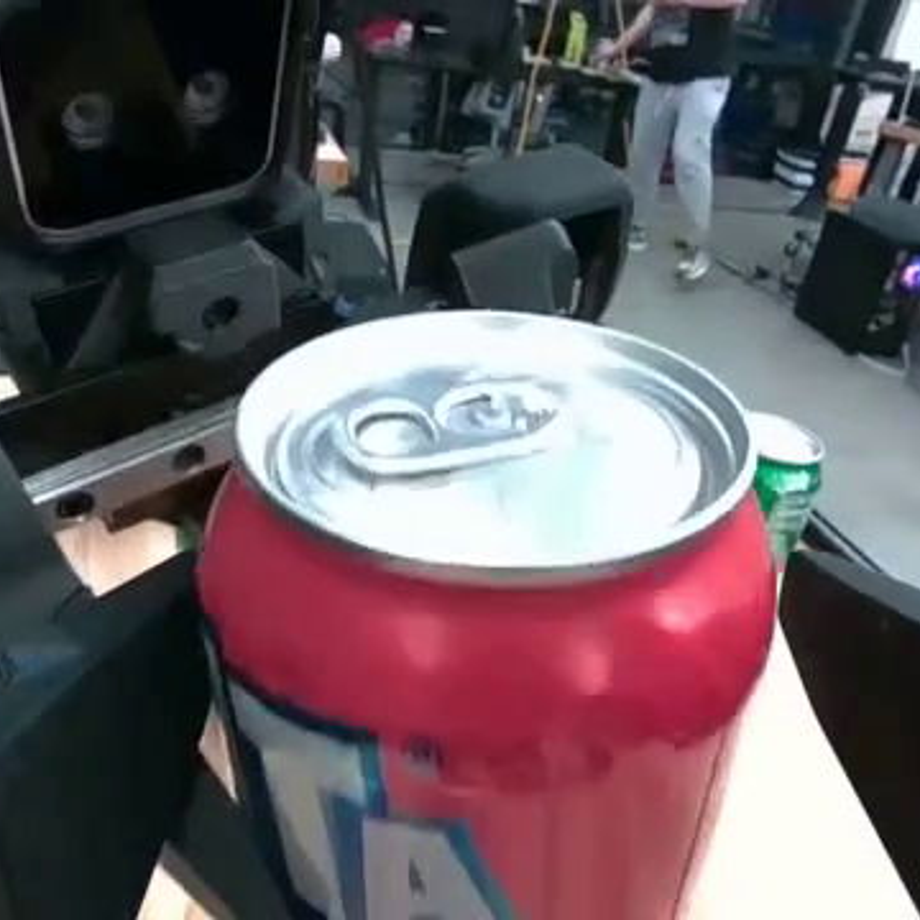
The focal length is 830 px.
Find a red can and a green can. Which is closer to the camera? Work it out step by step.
Red can: at (486, 566), depth ≈ 6.8 cm
Green can: at (788, 445), depth ≈ 46.2 cm
Depths: 6.8 < 46.2
Closer: red can
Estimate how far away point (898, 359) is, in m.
3.286
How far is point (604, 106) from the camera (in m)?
4.458
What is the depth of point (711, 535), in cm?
7.6
